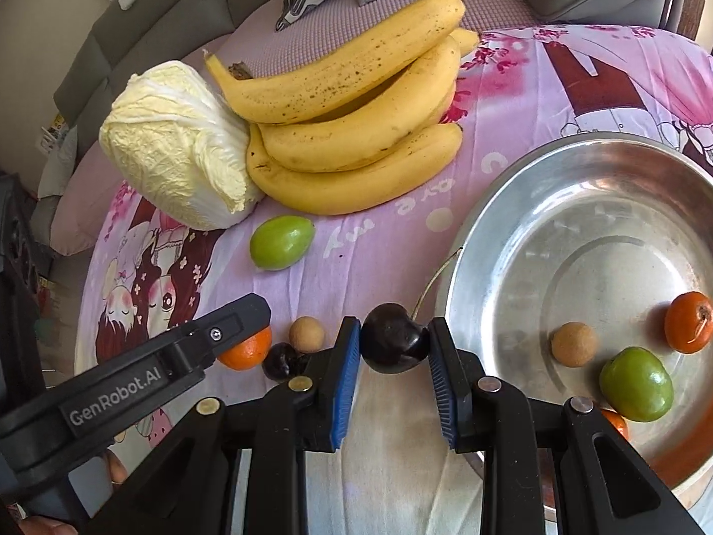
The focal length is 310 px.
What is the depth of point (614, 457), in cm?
4.6
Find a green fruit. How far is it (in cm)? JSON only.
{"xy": [280, 242], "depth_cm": 21.6}
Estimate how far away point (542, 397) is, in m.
0.148
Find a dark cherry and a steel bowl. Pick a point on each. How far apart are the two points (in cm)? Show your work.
Dark cherry: pixel (394, 342), depth ≈ 10.8 cm
Steel bowl: pixel (601, 227), depth ≈ 17.0 cm
Difference across the image ≈ 14.6 cm
Depth difference = 17.0 − 10.8 = 6.2 cm
Total distance = √(difference across the image² + depth difference²) = √(14.6² + 6.2²) = 15.9 cm
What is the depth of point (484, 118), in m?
0.233
